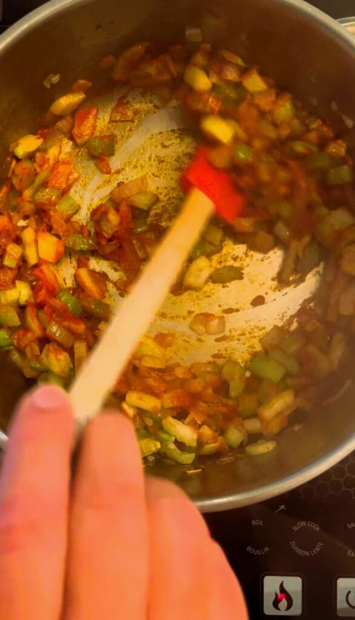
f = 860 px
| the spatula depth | 19.5 inches |
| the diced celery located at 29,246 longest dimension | 0.9 inches |
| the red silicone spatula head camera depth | 20.5 inches |
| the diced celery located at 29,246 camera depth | 20.1 inches |
